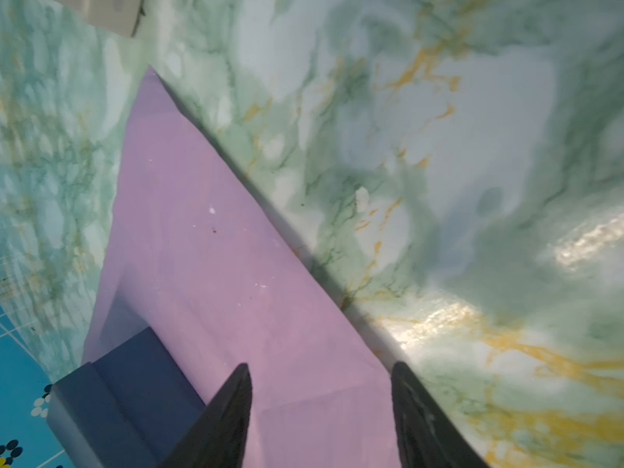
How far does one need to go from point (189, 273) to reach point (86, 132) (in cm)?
14.1

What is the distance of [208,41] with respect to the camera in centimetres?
13.1

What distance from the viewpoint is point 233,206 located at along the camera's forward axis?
0.522 feet

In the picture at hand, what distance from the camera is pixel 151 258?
229 mm

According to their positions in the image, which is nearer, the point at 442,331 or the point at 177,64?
the point at 442,331

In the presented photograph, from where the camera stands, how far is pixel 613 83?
69 millimetres

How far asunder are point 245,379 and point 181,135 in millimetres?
138

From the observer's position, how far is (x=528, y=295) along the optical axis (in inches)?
3.77

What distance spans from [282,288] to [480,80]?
131mm

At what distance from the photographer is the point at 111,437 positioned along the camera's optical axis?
214 mm

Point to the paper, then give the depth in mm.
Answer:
(208,242), 182 mm

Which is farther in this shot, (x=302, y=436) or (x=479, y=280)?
(x=302, y=436)

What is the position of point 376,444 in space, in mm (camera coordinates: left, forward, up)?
(-39, 160, -120)

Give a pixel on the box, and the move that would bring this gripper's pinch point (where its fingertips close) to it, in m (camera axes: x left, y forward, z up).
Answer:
(128,385), offset (0.161, 0.139, -0.074)

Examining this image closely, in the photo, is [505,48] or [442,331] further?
[442,331]

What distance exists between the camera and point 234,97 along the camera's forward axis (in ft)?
0.440

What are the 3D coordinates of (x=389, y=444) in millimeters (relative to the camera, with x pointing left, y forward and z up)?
(-45, 154, -116)

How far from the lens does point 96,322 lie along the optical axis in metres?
0.349

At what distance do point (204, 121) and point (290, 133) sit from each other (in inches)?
2.31
